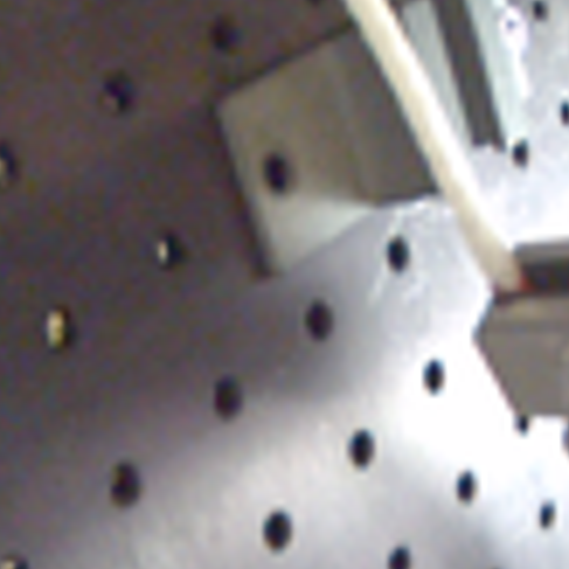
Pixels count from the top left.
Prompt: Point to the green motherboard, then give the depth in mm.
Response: I can't see the green motherboard here.

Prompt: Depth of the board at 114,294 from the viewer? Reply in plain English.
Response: The picture puts the board at 114,294 at a depth of 132mm.

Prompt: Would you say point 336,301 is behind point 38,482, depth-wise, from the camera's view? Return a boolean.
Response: true

